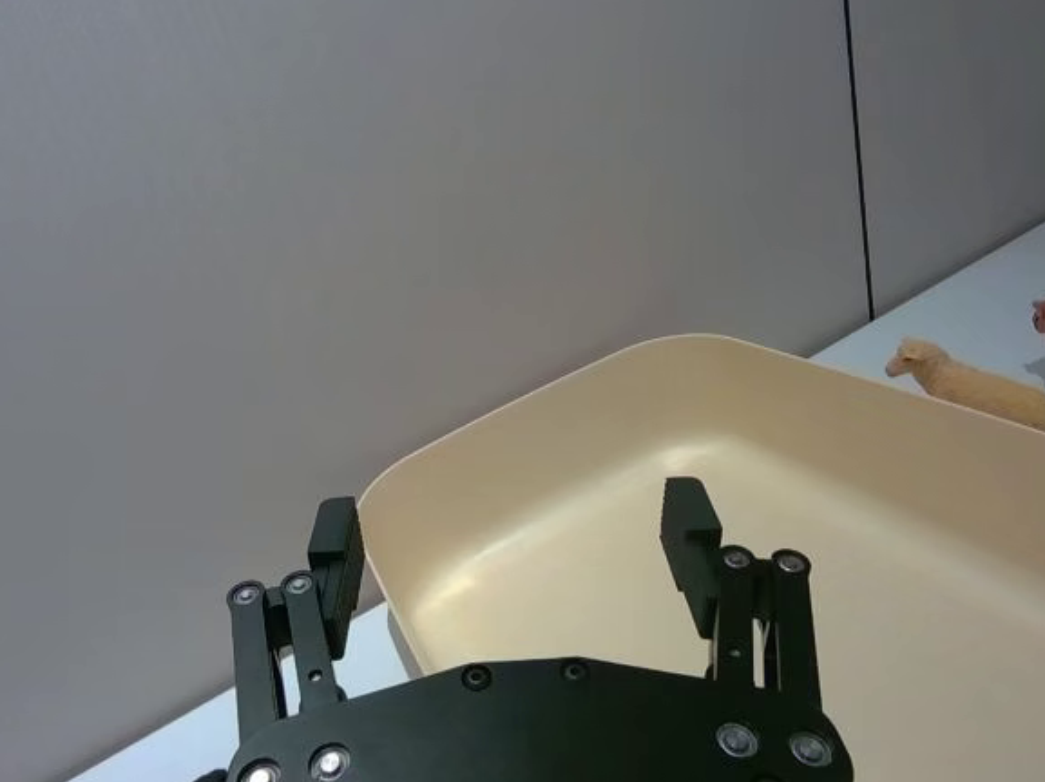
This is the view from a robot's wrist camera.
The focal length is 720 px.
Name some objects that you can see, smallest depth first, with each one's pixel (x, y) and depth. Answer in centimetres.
black plastic part: [335, 549]; 15.2 cm
black plastic part: [690, 534]; 15.4 cm

